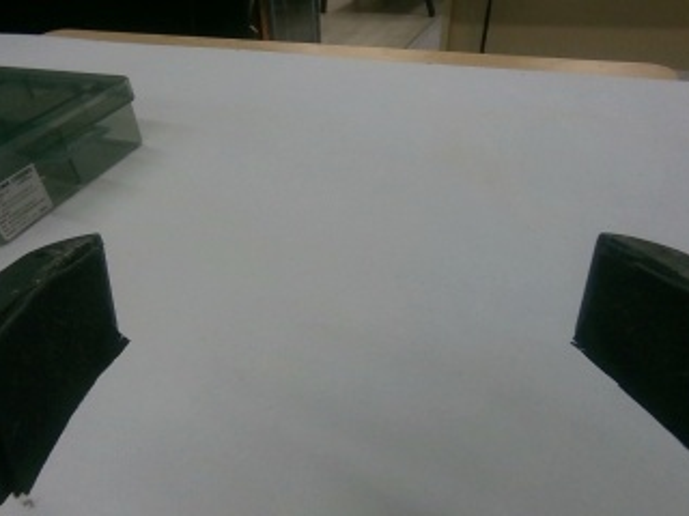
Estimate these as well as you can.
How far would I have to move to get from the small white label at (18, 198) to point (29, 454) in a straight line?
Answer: Around 233 millimetres, point to point.
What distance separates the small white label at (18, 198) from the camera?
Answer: The camera is 243 millimetres from the small white label at (18, 198).
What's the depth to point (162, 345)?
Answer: 188 millimetres.
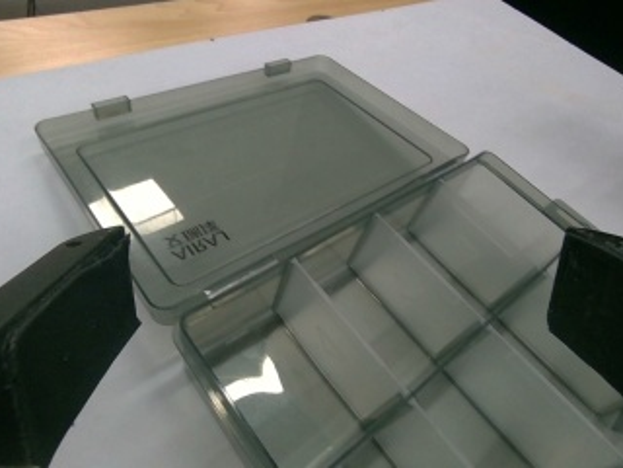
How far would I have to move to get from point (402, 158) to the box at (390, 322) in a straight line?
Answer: Around 126 millimetres, point to point.
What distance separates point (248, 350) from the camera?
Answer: The camera is 181 millimetres from point (248, 350).
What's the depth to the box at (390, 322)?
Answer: 205 millimetres.
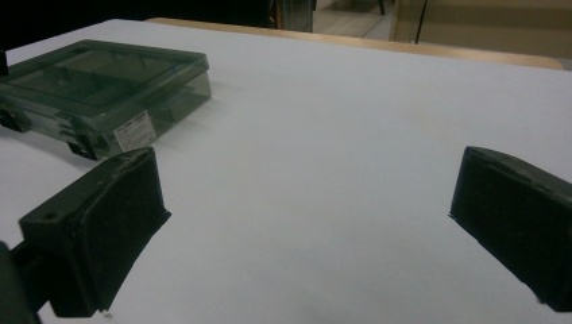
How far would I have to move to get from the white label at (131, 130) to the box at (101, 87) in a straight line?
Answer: Around 61 millimetres, point to point.
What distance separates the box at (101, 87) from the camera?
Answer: The camera is 266 millimetres from the box at (101, 87).
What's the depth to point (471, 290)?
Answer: 148 millimetres.
